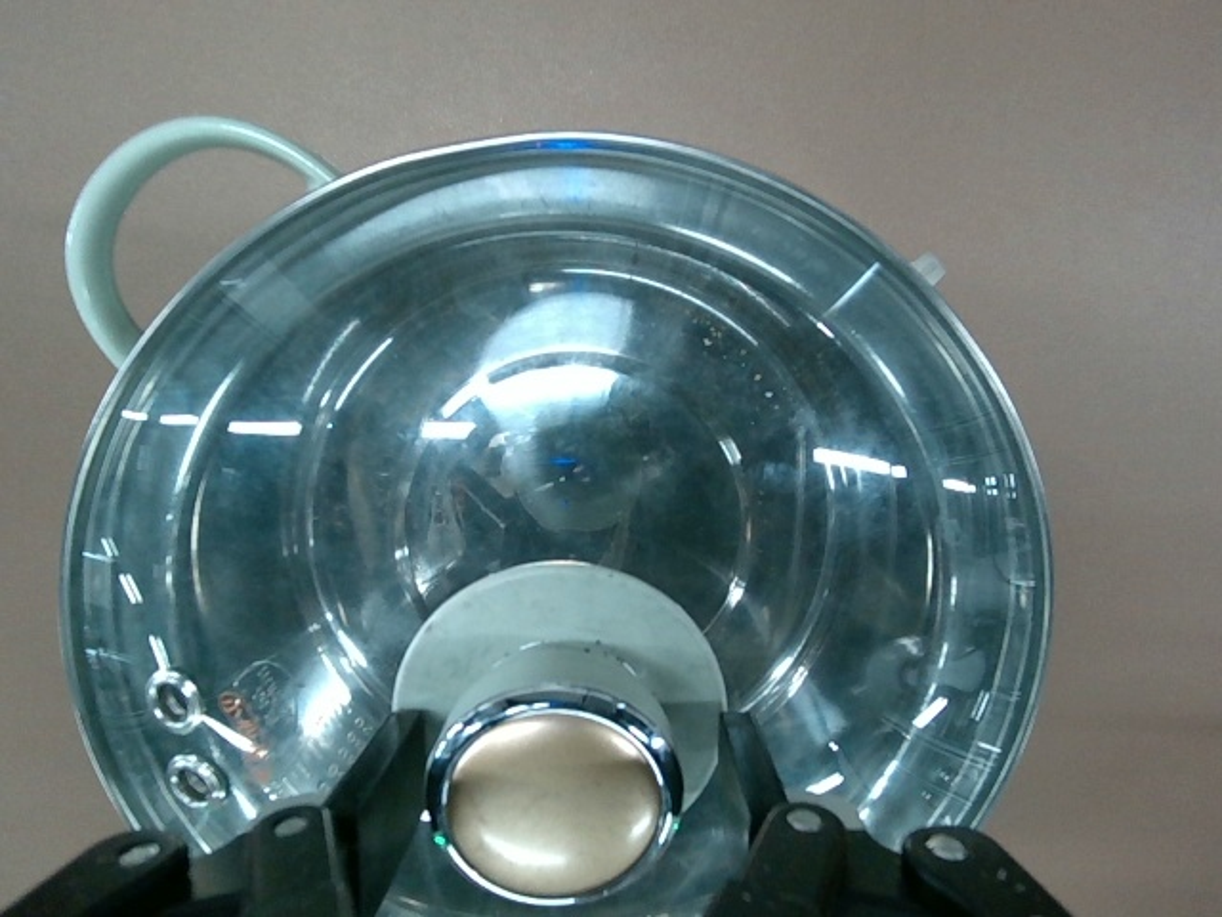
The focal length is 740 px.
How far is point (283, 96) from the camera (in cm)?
27.8
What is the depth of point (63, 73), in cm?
27.3
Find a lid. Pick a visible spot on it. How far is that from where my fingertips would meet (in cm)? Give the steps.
Where the fingertips would meet: pixel (570, 746), depth ≈ 16.4 cm
Lid: pixel (608, 352), depth ≈ 25.4 cm
Forward = object depth - fingertip depth = 25.4 - 16.4 = 9.0 cm
Right of the fingertips ≈ 0.7 cm
Down from the fingertips ≈ -10.1 cm
Straight-line distance = √(forward² + right² + down²) = √(9.0² + 0.7² + (-10.1)²) = 13.5 cm
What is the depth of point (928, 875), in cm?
9.9
